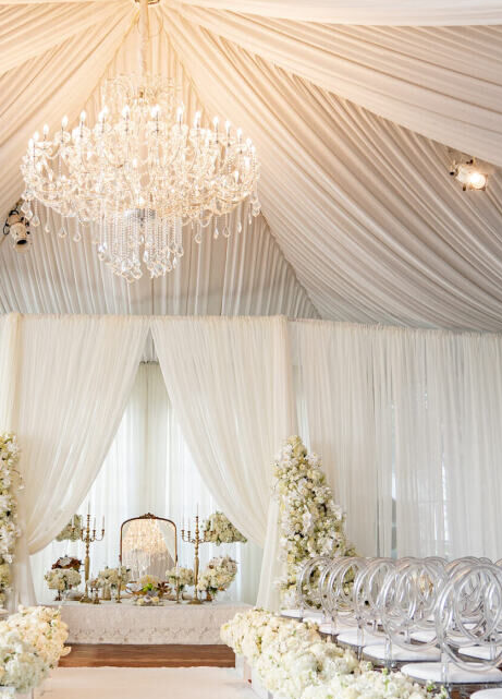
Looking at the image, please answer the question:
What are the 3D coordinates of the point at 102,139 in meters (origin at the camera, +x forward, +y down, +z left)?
(6.30, -1.45, 1.02)

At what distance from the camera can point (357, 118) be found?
7857 millimetres

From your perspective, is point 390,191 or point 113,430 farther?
point 113,430

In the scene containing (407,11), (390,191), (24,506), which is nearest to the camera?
(407,11)

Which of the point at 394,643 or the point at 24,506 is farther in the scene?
the point at 24,506

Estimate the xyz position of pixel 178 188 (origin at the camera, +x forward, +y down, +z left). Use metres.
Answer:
(6.53, -1.15, 0.52)

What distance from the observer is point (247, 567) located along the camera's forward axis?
48.6ft

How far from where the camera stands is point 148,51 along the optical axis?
735 cm

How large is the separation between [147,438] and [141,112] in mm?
9623

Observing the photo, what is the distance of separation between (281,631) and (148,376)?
9.60 metres

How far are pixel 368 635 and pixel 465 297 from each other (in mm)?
5457

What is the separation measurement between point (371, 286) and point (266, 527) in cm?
321

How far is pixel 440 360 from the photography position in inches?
496

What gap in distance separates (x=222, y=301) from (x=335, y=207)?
3168 mm

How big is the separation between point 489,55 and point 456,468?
716cm

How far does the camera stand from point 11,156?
28.1ft

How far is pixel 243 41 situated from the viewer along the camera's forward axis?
22.0ft

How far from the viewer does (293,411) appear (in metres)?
11.7

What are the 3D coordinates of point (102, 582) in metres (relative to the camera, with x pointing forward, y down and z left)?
(12.12, 3.08, 1.96)

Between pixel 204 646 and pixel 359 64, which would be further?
pixel 204 646

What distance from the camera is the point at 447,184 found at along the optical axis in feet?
28.8

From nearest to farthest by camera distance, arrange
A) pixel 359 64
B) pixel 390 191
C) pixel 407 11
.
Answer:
1. pixel 407 11
2. pixel 359 64
3. pixel 390 191

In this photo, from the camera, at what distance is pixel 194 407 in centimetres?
1163
